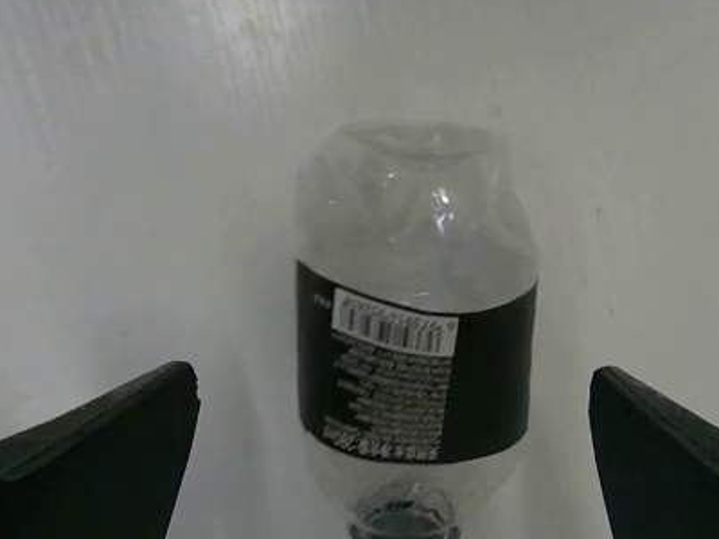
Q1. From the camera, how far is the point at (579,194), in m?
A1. Roughly 0.215 m.

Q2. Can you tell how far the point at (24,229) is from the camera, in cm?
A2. Approximately 20.5 cm.

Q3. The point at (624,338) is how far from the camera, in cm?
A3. Depth: 22.5 cm.

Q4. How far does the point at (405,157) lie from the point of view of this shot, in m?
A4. 0.204 m or so.

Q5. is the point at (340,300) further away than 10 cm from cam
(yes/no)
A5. Yes.

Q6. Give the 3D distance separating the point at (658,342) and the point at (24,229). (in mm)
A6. It's about 197 mm.

